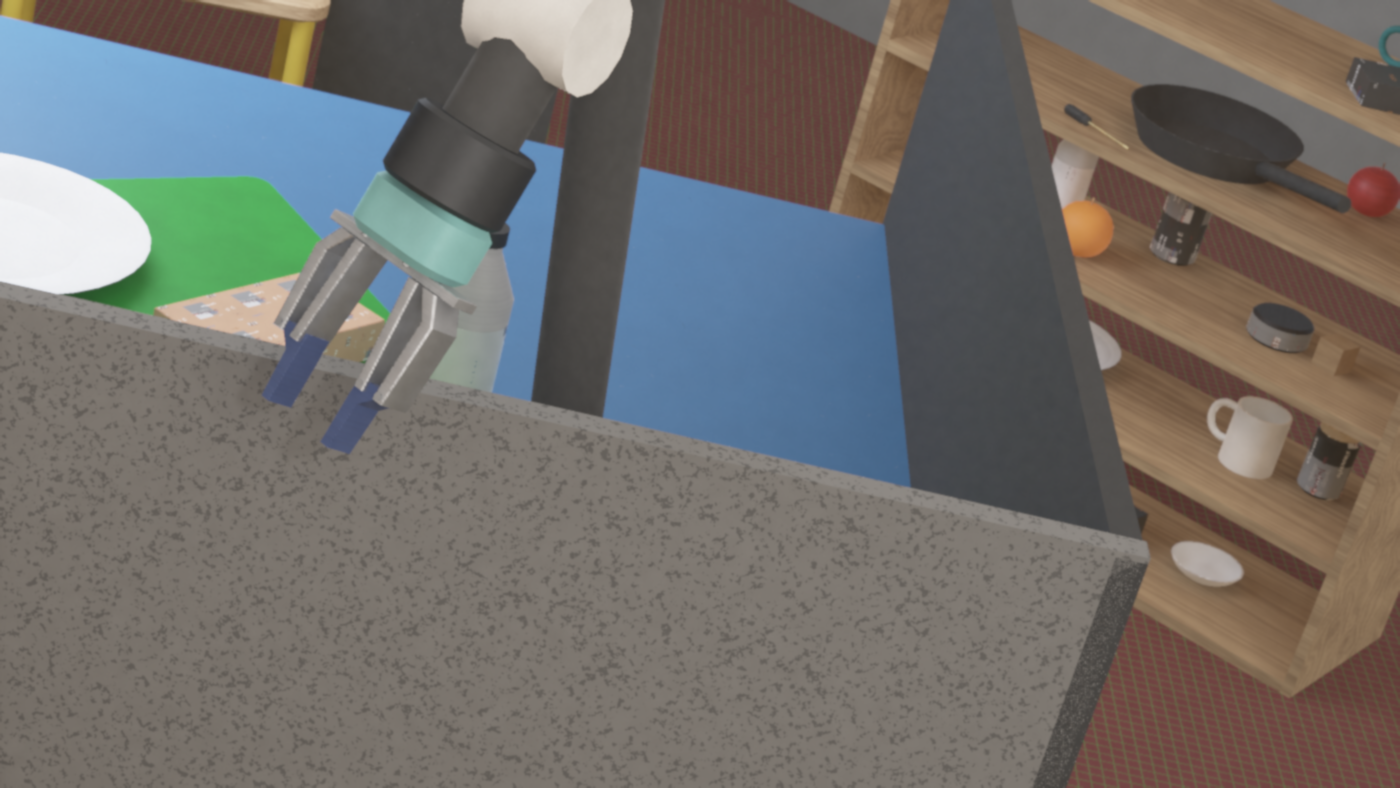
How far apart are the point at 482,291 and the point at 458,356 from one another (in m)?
0.056

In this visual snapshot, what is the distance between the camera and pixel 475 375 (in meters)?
2.236

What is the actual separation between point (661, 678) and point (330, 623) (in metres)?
0.200

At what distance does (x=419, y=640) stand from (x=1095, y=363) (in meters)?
0.507

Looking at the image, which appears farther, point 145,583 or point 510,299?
point 510,299

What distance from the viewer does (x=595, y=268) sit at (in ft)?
5.733

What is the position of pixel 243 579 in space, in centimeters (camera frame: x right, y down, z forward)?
(-27.0, 11.0, 170.4)

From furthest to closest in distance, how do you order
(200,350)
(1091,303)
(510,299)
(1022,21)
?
(1022,21), (1091,303), (510,299), (200,350)

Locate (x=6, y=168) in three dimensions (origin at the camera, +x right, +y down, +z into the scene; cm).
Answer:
(-60.1, -19.5, 249.6)

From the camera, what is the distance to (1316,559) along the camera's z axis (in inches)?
146.76

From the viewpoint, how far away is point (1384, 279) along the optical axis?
11.826 ft

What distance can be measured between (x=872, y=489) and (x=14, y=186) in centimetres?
108.6

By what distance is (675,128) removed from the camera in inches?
198.84

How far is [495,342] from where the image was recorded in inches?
87.85

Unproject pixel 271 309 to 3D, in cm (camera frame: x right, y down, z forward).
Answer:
(-34.8, -6.9, 233.9)

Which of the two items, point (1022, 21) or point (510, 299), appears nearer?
point (510, 299)

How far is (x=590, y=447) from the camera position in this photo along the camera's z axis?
1660 millimetres

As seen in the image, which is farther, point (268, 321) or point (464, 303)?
point (268, 321)

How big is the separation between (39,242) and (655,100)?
9.191ft

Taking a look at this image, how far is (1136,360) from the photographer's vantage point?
4.139 m

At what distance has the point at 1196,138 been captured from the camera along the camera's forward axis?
12.762 ft

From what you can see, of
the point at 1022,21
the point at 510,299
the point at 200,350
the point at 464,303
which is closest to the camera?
the point at 464,303

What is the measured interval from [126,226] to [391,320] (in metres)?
0.971
